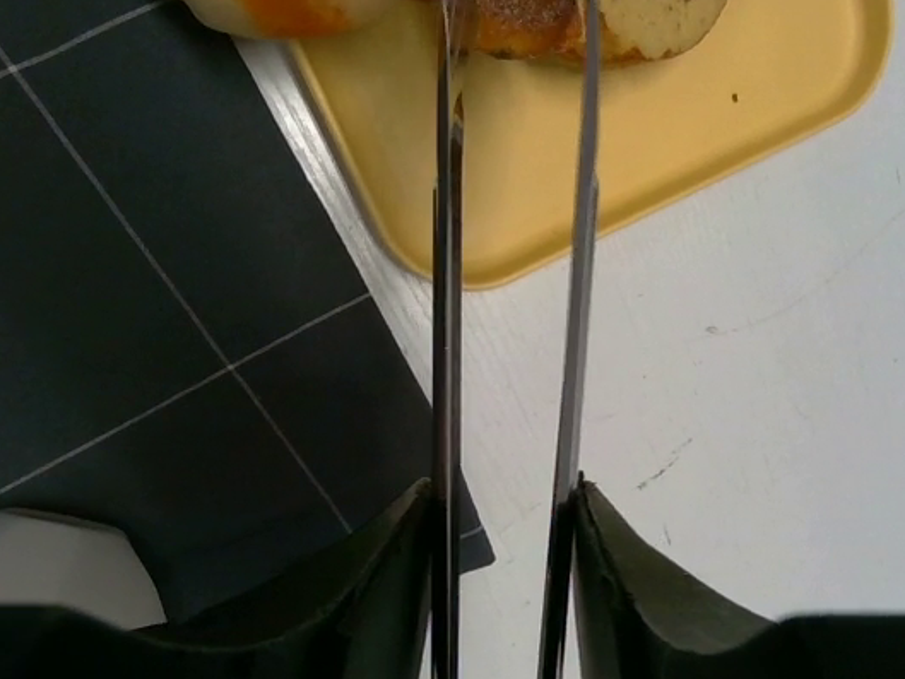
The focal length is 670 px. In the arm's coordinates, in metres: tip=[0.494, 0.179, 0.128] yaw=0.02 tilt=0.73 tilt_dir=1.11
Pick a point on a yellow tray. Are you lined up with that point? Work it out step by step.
Yellow tray: at (789, 65)
Going straight down, the gripper lands at: (405, 396)
Offset right in the picture: about 0.156 m
Offset up in the picture: about 0.124 m
Picture right, in the arm's axes = (cos(yaw), sin(yaw)) = (cos(0.02), sin(0.02)) = (1.000, 0.020)
Picture up, in the arm's axes = (-sin(yaw), cos(yaw)) = (-0.020, 1.000)
Move = offset right * picture right + offset up * picture up = 0.156 * (1.000, 0.020) + 0.124 * (-0.020, 1.000) = (0.154, 0.127) m
Target = tip + move = (0.494, 0.179) + (0.154, 0.127) = (0.648, 0.306) m
Distance to move = sqrt(0.154^2 + 0.127^2) = 0.200 m
Lined up (within 0.02 m)? 0.200 >= 0.02, so no
